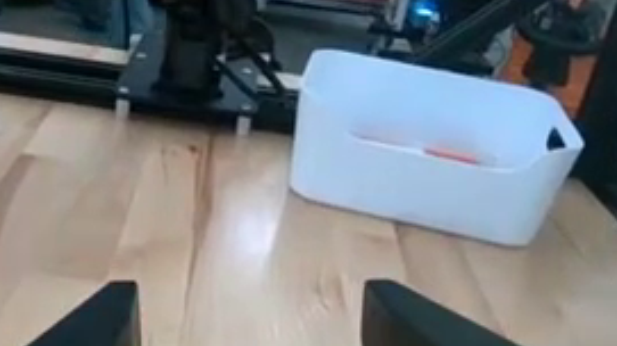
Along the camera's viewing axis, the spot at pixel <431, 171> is 0.521m out.
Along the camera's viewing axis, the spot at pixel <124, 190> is 0.510m out.
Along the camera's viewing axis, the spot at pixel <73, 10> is 2.558m out.
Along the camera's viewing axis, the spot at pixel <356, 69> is 0.632m out.
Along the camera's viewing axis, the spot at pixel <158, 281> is 0.416m out.
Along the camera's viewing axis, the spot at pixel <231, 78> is 0.675m out.
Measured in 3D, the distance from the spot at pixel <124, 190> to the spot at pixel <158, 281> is 0.115m.
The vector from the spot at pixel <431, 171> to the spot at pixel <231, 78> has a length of 0.234m.
